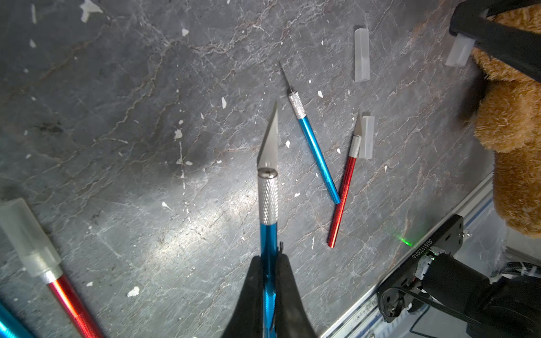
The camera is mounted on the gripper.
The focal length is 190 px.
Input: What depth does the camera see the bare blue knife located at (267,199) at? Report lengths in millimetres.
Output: 74 mm
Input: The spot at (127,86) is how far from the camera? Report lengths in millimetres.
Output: 111 mm
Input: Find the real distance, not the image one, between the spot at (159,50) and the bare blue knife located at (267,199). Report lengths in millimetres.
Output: 108 mm
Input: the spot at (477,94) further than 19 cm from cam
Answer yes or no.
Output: yes
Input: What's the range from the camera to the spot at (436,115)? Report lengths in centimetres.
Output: 24.2 cm
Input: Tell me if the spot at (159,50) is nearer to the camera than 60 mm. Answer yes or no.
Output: no
